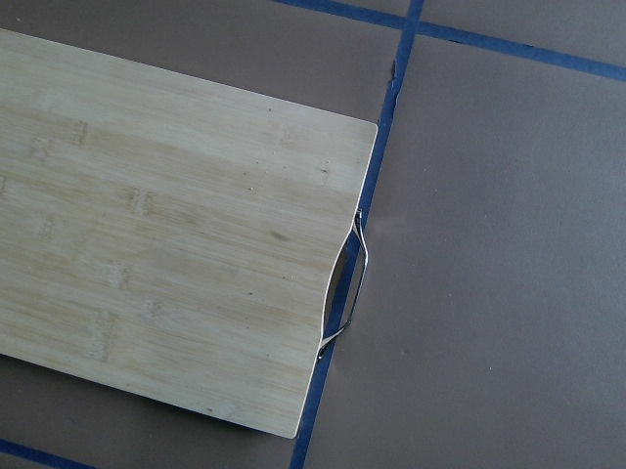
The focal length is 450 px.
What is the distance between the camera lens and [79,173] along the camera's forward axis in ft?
1.162

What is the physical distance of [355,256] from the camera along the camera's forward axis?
35.3 centimetres

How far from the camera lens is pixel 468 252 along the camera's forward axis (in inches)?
13.83

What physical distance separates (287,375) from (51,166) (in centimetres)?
24.6

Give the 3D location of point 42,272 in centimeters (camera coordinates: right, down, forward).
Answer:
(-21.3, 3.1, 35.3)

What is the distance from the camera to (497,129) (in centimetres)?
35.2

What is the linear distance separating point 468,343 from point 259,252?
6.91 inches

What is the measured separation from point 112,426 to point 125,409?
17 mm

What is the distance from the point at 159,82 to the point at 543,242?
32.4 cm

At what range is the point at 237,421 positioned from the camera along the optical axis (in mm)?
345

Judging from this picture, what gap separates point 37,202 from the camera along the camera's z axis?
35.5 centimetres

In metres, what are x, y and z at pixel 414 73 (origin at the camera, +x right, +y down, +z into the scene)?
(0.079, -0.125, 0.355)

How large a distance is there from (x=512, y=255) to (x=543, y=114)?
0.112 m

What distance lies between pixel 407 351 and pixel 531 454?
0.123 meters

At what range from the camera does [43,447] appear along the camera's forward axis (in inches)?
14.12

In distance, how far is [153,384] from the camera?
348 mm

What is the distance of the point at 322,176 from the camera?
0.347 metres

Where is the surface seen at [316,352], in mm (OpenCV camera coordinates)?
(2, 91, 344)
